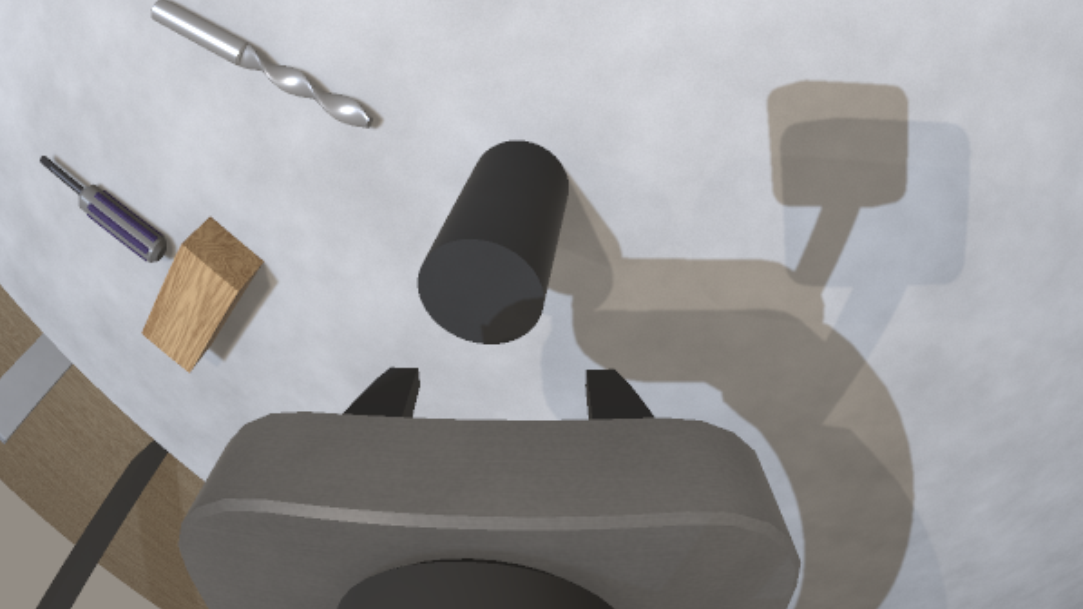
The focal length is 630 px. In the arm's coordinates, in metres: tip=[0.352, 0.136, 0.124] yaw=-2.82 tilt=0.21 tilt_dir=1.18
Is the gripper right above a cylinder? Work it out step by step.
Cylinder: pixel (497, 245)
Going straight down, the gripper lands at: (526, 288)
Gap right in the image ≈ -0.009 m
Gap up in the image ≈ 0.015 m
Image right, in the arm's axes = (cos(yaw), sin(yaw)) = (cos(-2.82), sin(-2.82)) = (-0.949, -0.316)
Image up, in the arm's axes = (-sin(yaw), cos(yaw)) = (0.316, -0.949)
Move = gap right × image right + gap up × image up = -0.009 × (-0.949, -0.316) + 0.015 × (0.316, -0.949) = (0.013, -0.011) m
New position = tip + move = (0.352, 0.136) + (0.013, -0.011) = (0.365, 0.125) m
Length of the move = √(0.013² + (-0.011)²) = 0.017 m
Lined up (within 0.02 m)? 0.017 < 0.02, so yes
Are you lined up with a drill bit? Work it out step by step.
Drill bit: pixel (256, 62)
Going straight down, the gripper lands at: (526, 288)
Gap right in the image ≈ -0.126 m
Gap up in the image ≈ 0.051 m
Image right, in the arm's axes = (cos(yaw), sin(yaw)) = (cos(-2.82), sin(-2.82)) = (-0.949, -0.316)
Image up, in the arm's axes = (-sin(yaw), cos(yaw)) = (0.316, -0.949)
Move = gap right × image right + gap up × image up = -0.126 × (-0.949, -0.316) + 0.051 × (0.316, -0.949) = (0.136, -0.009) m
New position = tip + move = (0.352, 0.136) + (0.136, -0.009) = (0.488, 0.127) m
Length of the move = √(0.136² + (-0.009)²) = 0.136 m
Lined up (within 0.02 m)? 0.136 ≥ 0.02, so no
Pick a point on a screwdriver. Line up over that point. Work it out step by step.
Screwdriver: pixel (115, 218)
Going straight down, the gripper lands at: (526, 288)
Gap right in the image ≈ -0.239 m
Gap up in the image ≈ -0.030 m, ignoring height (the point only appears above the landing spot because of the viewpoint)
Image right, in the arm's axes = (cos(yaw), sin(yaw)) = (cos(-2.82), sin(-2.82)) = (-0.949, -0.316)
Image up, in the arm's axes = (-sin(yaw), cos(yaw)) = (0.316, -0.949)
Move = gap right × image right + gap up × image up = -0.239 × (-0.949, -0.316) + (-0.030) × (0.316, -0.949) = (0.217, 0.104) m
New position = tip + move = (0.352, 0.136) + (0.217, 0.104) = (0.569, 0.240) m
Length of the move = √(0.217² + 0.104²) = 0.241 m
Lined up before the move (within 0.02 m)? 0.241 ≥ 0.02, so no
